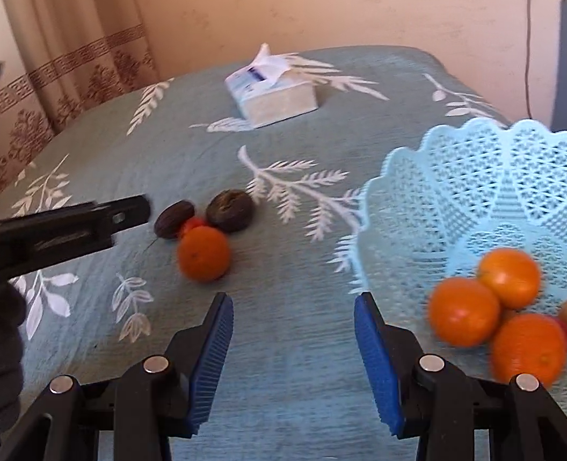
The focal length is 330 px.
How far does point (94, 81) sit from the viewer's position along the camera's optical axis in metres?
0.754

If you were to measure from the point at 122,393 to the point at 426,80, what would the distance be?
507mm

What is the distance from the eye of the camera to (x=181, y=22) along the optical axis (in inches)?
39.02

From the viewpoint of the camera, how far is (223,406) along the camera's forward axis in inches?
6.45

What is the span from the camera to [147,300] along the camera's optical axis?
0.234 metres

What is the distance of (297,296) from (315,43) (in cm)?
109.4

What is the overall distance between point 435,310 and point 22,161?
801mm

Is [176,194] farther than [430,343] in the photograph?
Yes

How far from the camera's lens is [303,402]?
0.159 meters

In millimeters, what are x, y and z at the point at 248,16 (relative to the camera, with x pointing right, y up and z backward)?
(-126, 750, -983)

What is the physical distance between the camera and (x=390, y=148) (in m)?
0.313

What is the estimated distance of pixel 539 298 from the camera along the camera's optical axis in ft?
0.522

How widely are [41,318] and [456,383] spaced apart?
0.315 metres

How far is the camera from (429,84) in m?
0.412

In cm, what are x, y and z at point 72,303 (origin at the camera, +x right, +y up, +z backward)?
(-18.6, -6.5, -24.3)

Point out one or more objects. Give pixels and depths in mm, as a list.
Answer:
- light blue lattice basket (542, 168): 194 mm
- curtain (68, 1): 576 mm
- orange (202, 252): 221 mm

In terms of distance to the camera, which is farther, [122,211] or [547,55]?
[547,55]

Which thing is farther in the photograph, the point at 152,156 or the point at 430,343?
the point at 152,156
